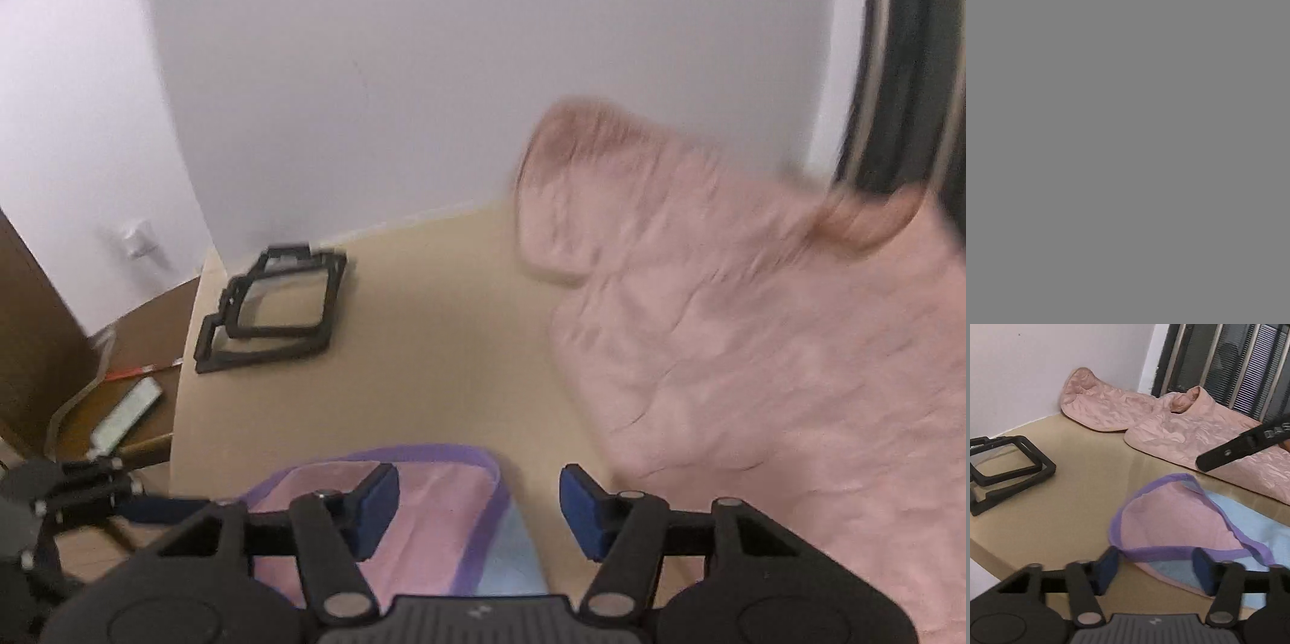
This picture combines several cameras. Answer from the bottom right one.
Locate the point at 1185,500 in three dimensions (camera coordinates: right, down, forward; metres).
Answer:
(0.066, 0.018, 0.261)

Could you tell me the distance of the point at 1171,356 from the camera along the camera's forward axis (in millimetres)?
774

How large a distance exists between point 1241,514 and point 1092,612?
24.6 centimetres

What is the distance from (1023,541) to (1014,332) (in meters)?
0.325

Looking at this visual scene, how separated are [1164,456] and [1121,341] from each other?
1.633ft

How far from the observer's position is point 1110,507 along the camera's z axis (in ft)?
0.770

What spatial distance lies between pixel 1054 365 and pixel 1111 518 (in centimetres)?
36.8

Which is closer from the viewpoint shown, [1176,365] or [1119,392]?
[1119,392]

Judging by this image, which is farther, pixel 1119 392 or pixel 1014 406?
pixel 1119 392

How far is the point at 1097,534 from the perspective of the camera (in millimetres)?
198

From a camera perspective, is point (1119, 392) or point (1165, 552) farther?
point (1119, 392)

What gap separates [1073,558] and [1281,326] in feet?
3.468

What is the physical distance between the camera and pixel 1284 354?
0.603m

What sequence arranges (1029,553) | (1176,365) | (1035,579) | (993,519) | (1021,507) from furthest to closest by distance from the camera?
1. (1176,365)
2. (1021,507)
3. (993,519)
4. (1029,553)
5. (1035,579)

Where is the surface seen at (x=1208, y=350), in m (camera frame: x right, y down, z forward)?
(0.291, -0.533, 0.738)

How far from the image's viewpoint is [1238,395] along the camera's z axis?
0.799 metres

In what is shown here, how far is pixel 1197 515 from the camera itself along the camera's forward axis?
0.240 m

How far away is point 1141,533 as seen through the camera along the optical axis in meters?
0.203

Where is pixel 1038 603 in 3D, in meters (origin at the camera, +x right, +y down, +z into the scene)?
(-0.032, 0.038, 0.063)

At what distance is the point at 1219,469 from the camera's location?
354 mm

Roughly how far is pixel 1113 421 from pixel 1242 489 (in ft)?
0.911

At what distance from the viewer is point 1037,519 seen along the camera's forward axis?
198 millimetres

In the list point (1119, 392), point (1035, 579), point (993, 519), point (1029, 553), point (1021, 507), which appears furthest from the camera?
point (1119, 392)
